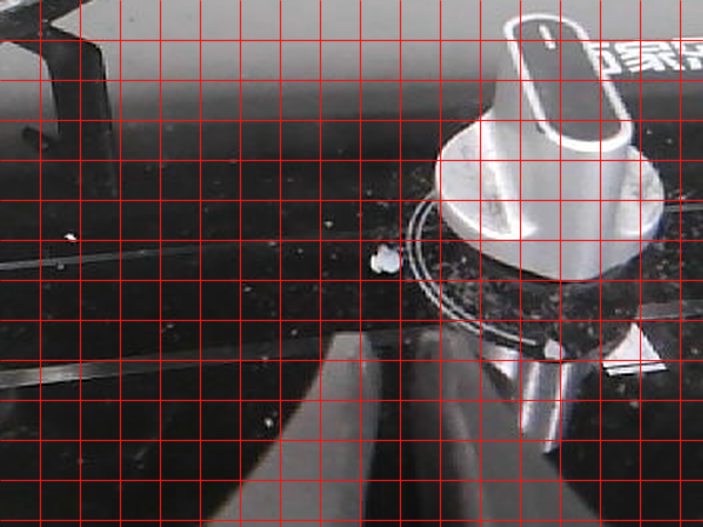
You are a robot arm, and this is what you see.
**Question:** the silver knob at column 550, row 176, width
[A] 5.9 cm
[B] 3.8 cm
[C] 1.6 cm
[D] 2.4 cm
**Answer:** [B]

